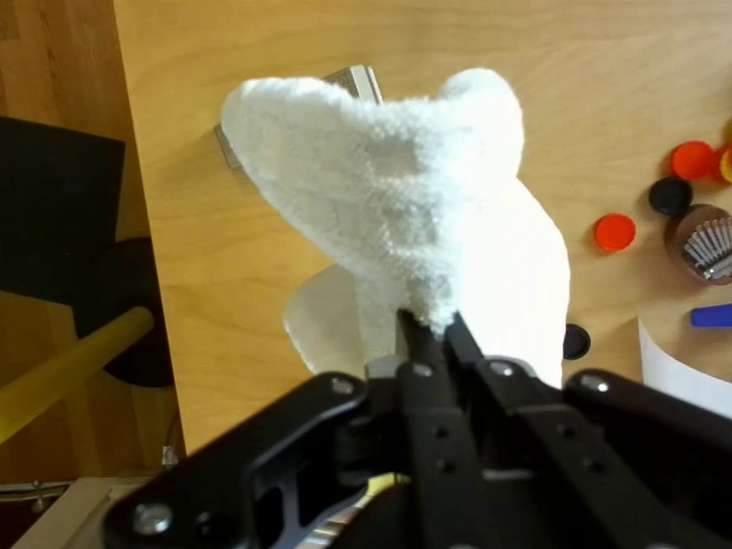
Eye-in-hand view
> Not the pixel distance, the real one: how far is the spot at (60, 461) from the spot at (7, 162)?
(A) 0.526 metres
(B) 0.369 metres
(C) 0.751 metres
(C) 0.751 metres
> Could you estimate how far the spot at (586, 433) is from the camera?
(A) 0.100 metres
(B) 0.173 metres
(A) 0.100 metres
> how far apart the spot at (712, 188) and the spot at (374, 134)
(A) 0.674 metres
(B) 1.017 metres
(C) 1.536 metres
(D) 0.447 metres
(D) 0.447 metres
> Say the depth of the spot at (369, 451).
(A) 0.207 metres
(B) 0.347 metres
(C) 0.073 metres
(D) 0.123 metres
(D) 0.123 metres
> From this vantage point, how far off is the spot at (60, 461)?
(A) 1.411 metres
(B) 2.226 metres
(C) 0.894 metres
(A) 1.411 metres
> The spot at (279, 288) is how far from the camera?
(A) 0.511 metres
(B) 1.050 metres
(C) 0.248 metres
(A) 0.511 metres
> Need to know the nearer one: the spot at (374, 134) or the spot at (712, 188).
(A) the spot at (374, 134)
(B) the spot at (712, 188)
(A) the spot at (374, 134)
